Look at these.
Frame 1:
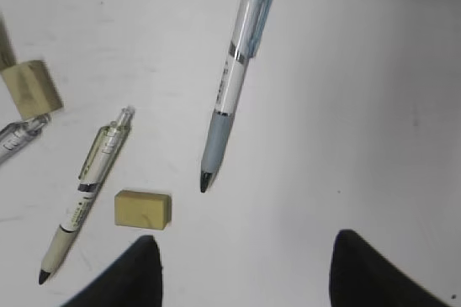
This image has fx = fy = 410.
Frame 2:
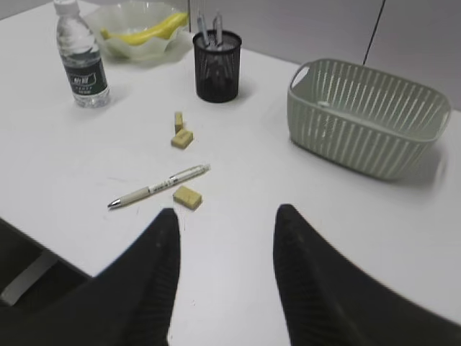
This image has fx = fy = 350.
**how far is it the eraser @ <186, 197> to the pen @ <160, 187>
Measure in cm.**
4.2

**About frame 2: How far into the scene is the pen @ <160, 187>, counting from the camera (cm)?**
46.5

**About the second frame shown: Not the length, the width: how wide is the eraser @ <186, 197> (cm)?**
2.2

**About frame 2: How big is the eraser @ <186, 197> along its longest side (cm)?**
3.5

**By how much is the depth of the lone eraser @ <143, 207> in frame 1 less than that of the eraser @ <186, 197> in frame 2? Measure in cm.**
18.3

